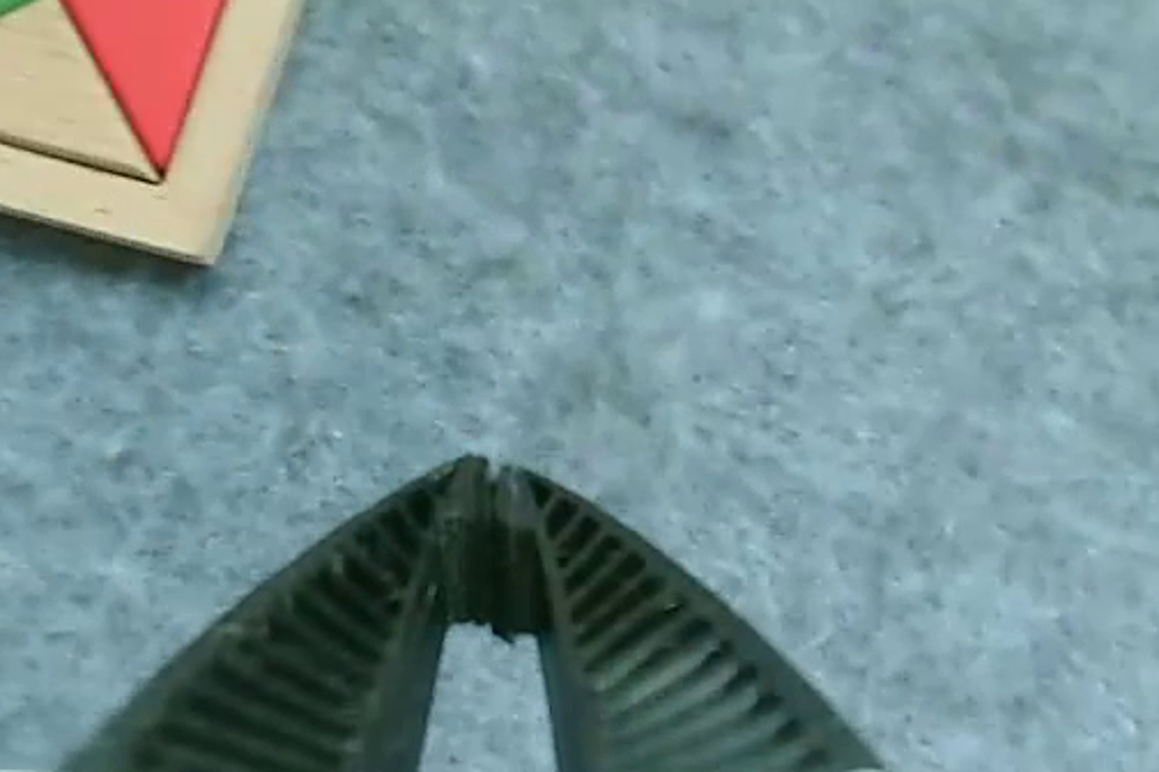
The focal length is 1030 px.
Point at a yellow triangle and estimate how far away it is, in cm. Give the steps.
Location: (17, 83)
Endpoints: (0, 139), (36, 1)
Size in pixels = √((36 − 0)² + (139 − 1)²) = 143 px
Actual size ≈ 2.2 cm
Depth = focal length × actual size ÷ size in pixels = 1030 × 2.2 ÷ 143 = 15.8 cm
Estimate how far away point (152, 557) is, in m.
0.16
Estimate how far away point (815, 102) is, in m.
0.18
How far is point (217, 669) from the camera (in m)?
0.09
